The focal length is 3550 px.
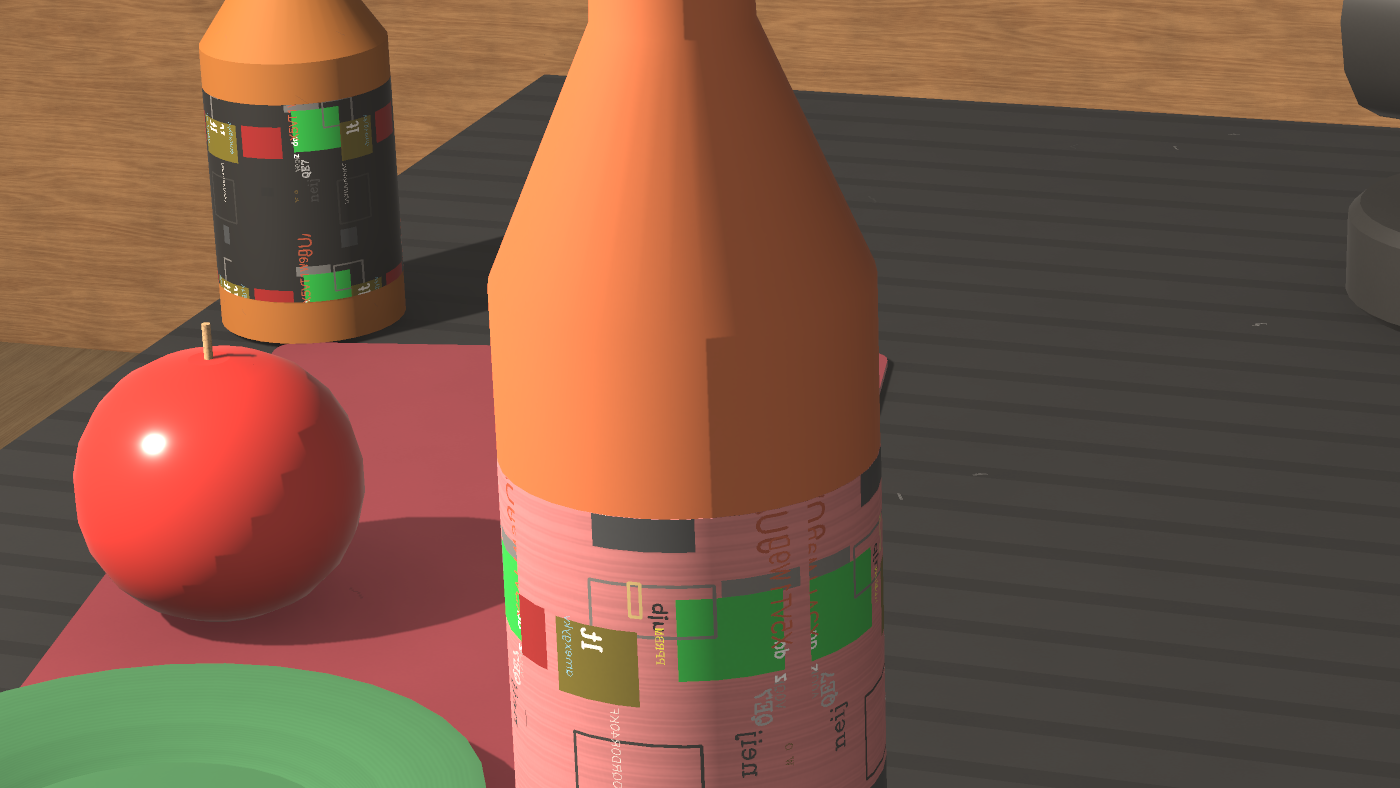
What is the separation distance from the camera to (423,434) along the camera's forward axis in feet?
3.73

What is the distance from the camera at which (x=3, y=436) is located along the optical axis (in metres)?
3.79

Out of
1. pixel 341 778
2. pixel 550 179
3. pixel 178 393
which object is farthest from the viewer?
pixel 178 393

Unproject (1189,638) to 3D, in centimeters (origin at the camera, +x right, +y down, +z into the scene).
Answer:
(13.5, 6.7, 97.5)

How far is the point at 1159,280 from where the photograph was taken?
1.26m

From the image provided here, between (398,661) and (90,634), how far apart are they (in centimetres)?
9.2

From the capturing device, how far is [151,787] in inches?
35.32

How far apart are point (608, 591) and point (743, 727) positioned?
38 mm

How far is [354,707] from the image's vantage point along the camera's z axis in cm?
91.5

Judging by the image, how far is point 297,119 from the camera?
119.6cm

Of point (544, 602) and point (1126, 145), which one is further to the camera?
point (1126, 145)

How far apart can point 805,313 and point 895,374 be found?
520 mm

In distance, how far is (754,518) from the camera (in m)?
0.67

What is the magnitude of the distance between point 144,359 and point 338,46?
128 mm

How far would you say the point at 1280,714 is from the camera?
92.9 centimetres

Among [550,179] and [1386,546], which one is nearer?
[550,179]

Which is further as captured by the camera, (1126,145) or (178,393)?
(1126,145)

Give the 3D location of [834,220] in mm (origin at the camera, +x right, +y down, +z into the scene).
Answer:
(26, -33, 675)

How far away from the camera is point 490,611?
1.00 meters

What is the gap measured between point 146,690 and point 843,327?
32.4 cm

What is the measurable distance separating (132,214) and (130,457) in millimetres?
3047

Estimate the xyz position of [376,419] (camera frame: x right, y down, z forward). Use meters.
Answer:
(-0.105, 0.008, 1.151)

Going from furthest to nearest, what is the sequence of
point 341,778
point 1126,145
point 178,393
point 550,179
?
point 1126,145
point 178,393
point 341,778
point 550,179
